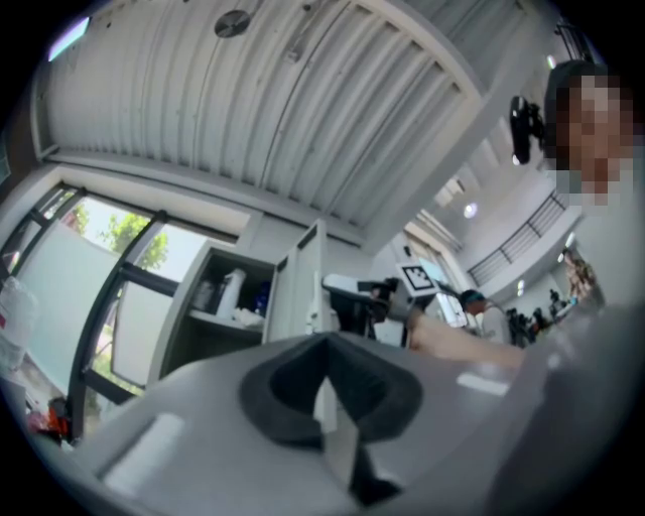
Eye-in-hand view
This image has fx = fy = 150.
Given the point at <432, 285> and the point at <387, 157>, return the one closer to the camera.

point at <432, 285>

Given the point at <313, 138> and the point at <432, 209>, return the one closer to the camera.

point at <313, 138>

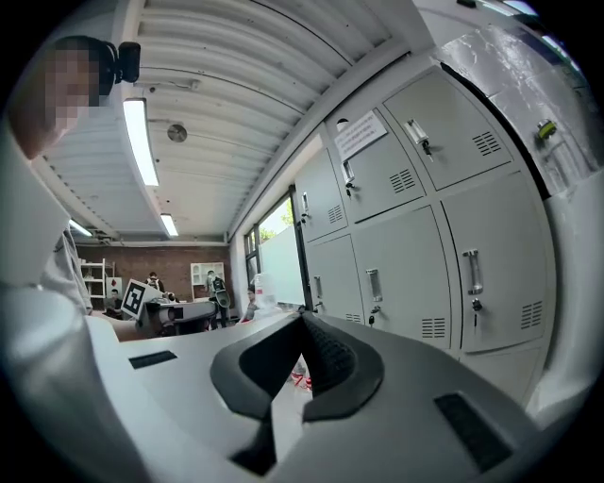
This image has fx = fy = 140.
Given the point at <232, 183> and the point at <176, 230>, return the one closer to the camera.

point at <232, 183>

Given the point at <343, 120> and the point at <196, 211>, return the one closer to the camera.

point at <343, 120>

